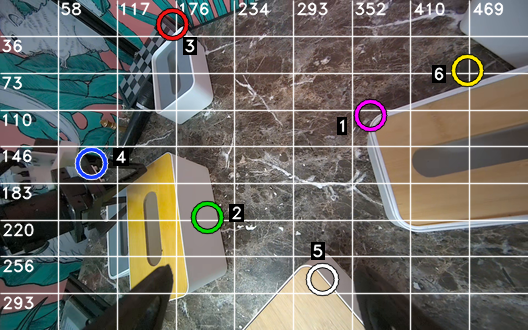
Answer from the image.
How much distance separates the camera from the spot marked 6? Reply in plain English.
In this image, the depth of the spot marked 6 is roughly 235 millimetres.
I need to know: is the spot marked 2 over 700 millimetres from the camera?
no
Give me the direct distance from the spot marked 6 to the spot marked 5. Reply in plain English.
The estimated distance from the spot marked 5 to the spot marked 6 is 302 millimetres.
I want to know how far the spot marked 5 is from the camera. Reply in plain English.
The camera is separated from the spot marked 5 by 180 millimetres.
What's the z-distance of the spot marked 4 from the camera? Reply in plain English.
The camera sees the spot marked 4 at a depth of 256 millimetres.
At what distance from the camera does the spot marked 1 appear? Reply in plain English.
The spot marked 1 appears at a camera distance of 275 millimetres.
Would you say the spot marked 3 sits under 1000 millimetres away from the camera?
yes
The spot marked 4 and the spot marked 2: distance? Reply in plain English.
The Euclidean distance from the spot marked 4 to the spot marked 2 measures 181 millimetres.
